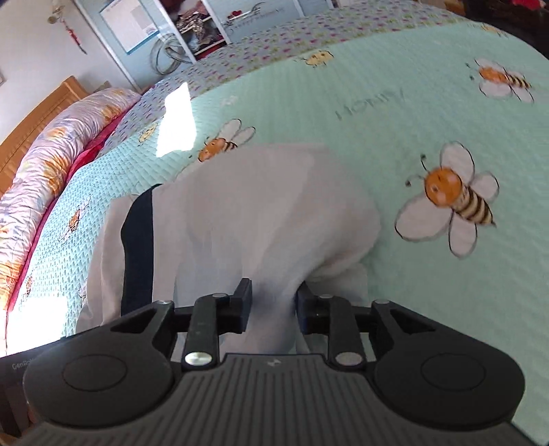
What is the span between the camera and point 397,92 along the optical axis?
367 millimetres

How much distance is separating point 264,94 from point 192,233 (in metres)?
0.468

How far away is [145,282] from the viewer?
22.4 centimetres

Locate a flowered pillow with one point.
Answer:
[51,144]

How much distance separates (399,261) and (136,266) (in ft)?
0.843

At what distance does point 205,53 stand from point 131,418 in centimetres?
253.7

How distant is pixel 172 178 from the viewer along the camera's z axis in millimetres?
468

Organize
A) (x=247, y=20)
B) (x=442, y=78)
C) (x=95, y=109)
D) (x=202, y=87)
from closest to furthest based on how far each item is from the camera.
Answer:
1. (x=442, y=78)
2. (x=202, y=87)
3. (x=95, y=109)
4. (x=247, y=20)

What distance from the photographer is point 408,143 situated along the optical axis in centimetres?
28.8

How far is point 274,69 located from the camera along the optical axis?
0.662 m

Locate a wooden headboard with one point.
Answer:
(31,126)

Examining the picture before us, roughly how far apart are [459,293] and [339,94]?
0.399 metres

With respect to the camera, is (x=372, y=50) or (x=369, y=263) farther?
(x=372, y=50)

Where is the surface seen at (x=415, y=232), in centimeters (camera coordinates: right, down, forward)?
(13.2, 0.7, 21.7)

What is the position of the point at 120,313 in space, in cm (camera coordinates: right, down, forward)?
(-15.2, 8.7, 20.6)

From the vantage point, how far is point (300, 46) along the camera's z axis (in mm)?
752

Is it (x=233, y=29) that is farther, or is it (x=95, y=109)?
(x=233, y=29)

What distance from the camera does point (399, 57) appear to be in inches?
17.86

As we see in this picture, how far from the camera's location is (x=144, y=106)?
1.115 metres
